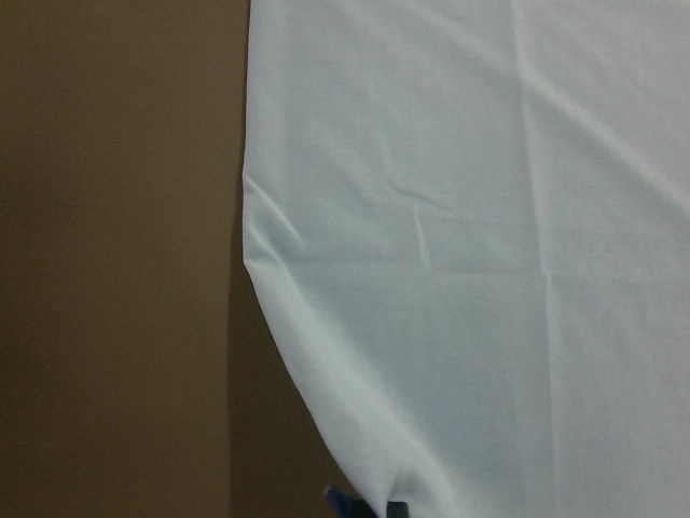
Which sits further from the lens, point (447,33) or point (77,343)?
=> point (447,33)
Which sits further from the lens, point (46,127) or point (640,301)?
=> point (640,301)
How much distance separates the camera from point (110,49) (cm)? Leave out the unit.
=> 22.6
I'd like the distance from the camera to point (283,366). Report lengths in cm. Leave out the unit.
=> 20.8
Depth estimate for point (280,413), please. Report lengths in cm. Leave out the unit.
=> 20.4
